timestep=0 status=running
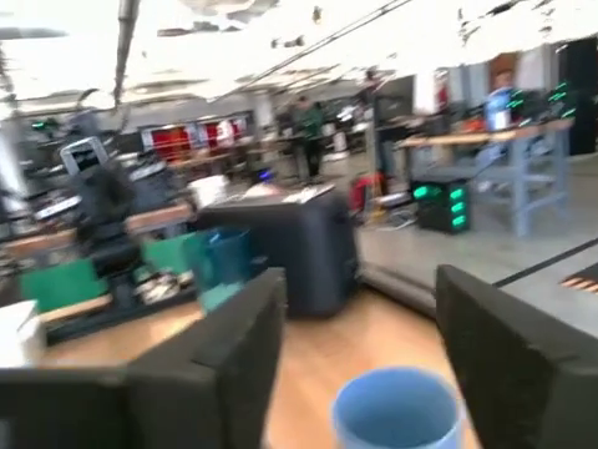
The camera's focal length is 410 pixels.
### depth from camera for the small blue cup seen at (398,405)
The distance between the camera and the small blue cup seen at (398,405) comes out to 0.9 feet.

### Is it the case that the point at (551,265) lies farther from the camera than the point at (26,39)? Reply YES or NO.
NO

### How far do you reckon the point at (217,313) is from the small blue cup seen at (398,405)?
The straight-line distance between the point at (217,313) and the small blue cup seen at (398,405) is 0.8 feet.

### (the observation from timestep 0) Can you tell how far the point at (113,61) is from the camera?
The point at (113,61) lies at roughly 16.0 feet from the camera.

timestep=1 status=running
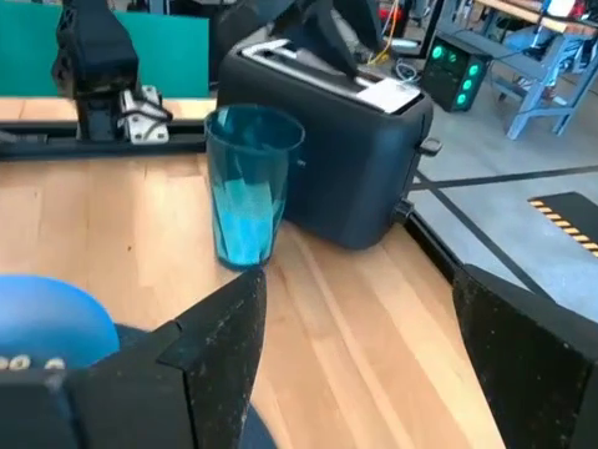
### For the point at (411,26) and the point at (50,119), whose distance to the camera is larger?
Between the point at (411,26) and the point at (50,119), the more distant from the lens is the point at (411,26).

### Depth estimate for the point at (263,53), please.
The image puts the point at (263,53) at a depth of 1.5 feet.

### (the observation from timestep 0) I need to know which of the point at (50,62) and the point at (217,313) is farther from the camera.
Measured from the camera, the farther of the point at (50,62) and the point at (217,313) is the point at (50,62).

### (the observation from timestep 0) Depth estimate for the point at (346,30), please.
The image puts the point at (346,30) at a depth of 17.3 feet.

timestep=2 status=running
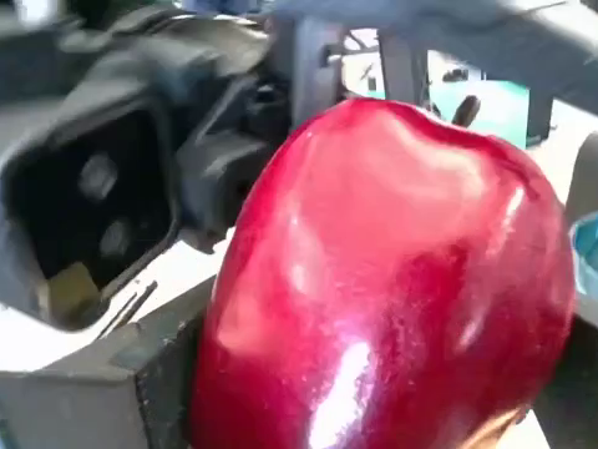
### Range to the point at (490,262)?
The point at (490,262) has a depth from the camera of 0.2 feet.

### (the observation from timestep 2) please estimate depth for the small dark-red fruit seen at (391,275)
Measured from the camera, the small dark-red fruit seen at (391,275) is 0.2 feet away.

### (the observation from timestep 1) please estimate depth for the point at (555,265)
The image puts the point at (555,265) at a depth of 6.4 feet.

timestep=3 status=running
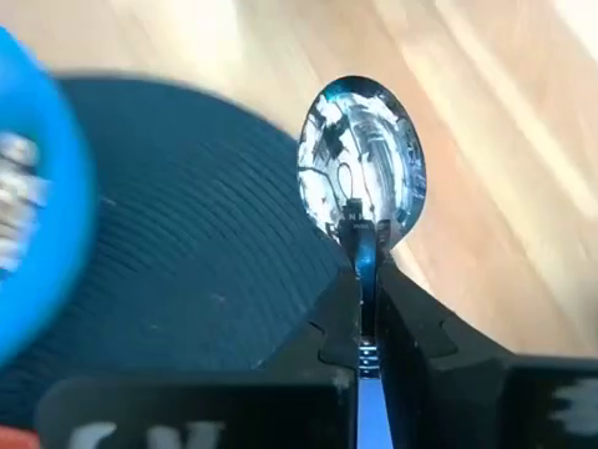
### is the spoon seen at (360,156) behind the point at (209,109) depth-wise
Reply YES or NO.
NO

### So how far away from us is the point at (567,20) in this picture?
From where the picture was taken, the point at (567,20) is about 0.7 feet away.

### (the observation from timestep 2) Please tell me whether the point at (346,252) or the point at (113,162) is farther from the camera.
When the point at (346,252) and the point at (113,162) are compared by camera distance, the farther is the point at (113,162).

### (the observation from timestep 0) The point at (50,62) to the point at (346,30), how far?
A string stretched from the point at (50,62) to the point at (346,30) would measure 11.7 feet.

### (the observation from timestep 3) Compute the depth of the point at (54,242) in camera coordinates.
The camera sees the point at (54,242) at a depth of 0.5 feet.

